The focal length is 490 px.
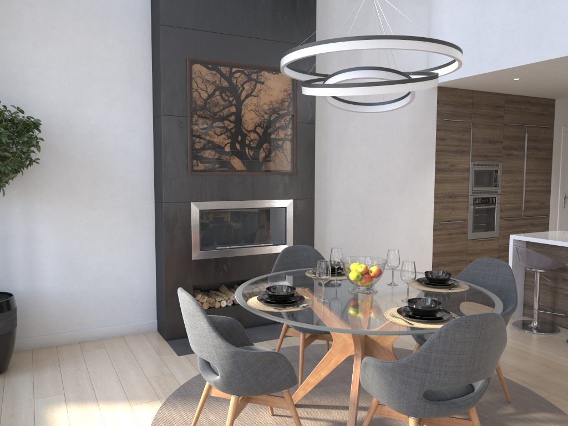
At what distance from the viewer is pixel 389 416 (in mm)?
2462

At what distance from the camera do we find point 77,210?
416 centimetres

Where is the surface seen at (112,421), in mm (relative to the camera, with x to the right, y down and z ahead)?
(-1013, 1232, 2902)

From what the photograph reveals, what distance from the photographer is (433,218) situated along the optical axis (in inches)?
238

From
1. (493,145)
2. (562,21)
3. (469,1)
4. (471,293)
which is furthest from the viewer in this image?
(493,145)

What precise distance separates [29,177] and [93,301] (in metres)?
1.17

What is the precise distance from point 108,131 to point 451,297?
3085 millimetres

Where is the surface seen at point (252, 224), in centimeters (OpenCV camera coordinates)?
(-29, 11, 459)

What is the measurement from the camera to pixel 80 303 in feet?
13.9

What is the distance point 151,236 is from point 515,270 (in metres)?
3.59

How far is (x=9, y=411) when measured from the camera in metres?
3.02

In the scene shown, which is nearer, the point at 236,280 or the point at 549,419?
the point at 549,419

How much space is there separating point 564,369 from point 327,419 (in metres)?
2.00

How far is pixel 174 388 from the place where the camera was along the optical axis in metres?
3.36

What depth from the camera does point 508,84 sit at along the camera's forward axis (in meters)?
5.79

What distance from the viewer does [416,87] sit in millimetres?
2480

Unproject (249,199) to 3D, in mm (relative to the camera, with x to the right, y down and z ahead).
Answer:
(-315, -120, 4542)

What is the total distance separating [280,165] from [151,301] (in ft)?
5.70

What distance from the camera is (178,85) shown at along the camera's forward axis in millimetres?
4154

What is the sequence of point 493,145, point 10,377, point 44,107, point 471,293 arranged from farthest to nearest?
point 493,145
point 44,107
point 10,377
point 471,293

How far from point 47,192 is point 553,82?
17.8 feet

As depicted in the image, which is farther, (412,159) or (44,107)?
(412,159)

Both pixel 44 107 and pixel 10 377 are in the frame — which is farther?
pixel 44 107
